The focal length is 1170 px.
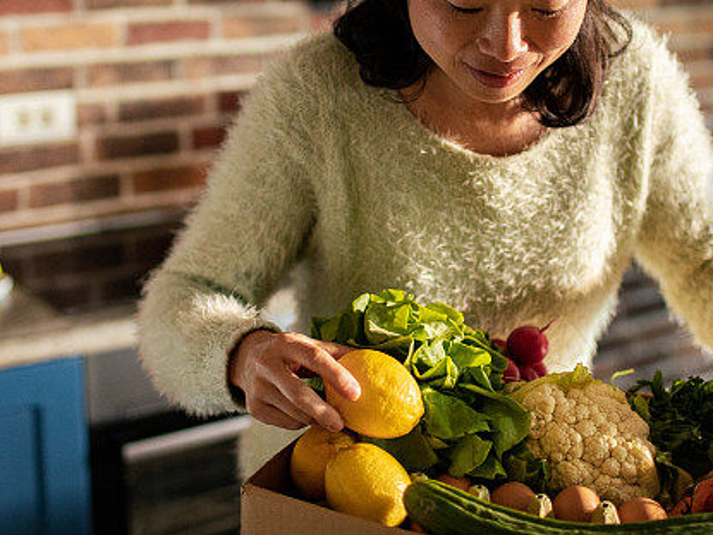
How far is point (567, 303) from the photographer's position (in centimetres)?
141

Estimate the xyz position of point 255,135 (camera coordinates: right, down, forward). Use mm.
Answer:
(-112, -146, 1287)

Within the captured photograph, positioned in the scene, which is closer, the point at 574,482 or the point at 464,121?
the point at 574,482

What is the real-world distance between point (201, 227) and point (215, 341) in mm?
211

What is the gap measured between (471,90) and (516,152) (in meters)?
0.28

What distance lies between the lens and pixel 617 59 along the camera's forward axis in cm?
138

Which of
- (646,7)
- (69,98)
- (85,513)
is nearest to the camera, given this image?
(85,513)

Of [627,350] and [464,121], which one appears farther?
[627,350]

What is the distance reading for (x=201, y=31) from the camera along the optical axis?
2666 mm

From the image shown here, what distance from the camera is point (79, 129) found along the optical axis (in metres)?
2.57

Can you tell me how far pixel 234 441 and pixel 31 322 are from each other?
465 mm

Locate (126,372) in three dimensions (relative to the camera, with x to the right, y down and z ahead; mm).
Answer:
(-420, 190, 2165)

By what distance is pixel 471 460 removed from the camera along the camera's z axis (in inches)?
37.6

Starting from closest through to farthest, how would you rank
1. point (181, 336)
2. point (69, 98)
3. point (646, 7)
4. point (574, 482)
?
1. point (574, 482)
2. point (181, 336)
3. point (69, 98)
4. point (646, 7)

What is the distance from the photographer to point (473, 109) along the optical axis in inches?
53.2

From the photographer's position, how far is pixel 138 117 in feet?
8.63

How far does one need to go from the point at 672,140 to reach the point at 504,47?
17.1 inches

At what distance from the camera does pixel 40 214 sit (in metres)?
2.57

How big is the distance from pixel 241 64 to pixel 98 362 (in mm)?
902

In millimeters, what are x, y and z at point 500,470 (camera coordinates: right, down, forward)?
(118, 165, 962)

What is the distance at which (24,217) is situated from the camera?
100 inches

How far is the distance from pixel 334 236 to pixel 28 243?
138 centimetres

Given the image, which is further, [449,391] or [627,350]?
[627,350]
